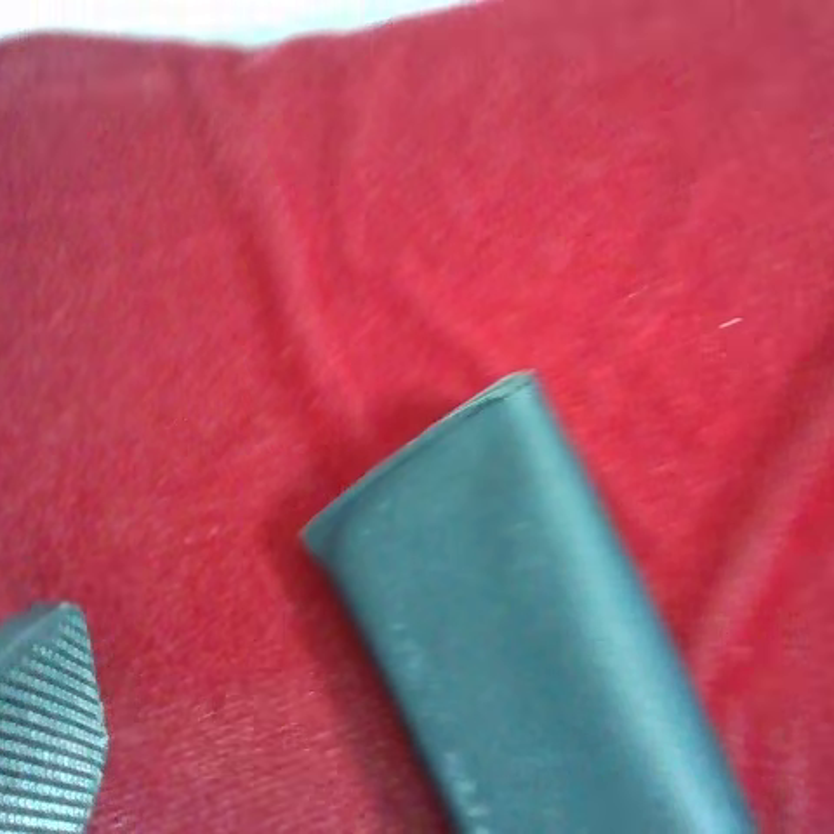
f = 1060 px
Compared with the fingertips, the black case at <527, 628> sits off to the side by 0.8cm right.
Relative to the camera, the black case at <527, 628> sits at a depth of 24.4cm.
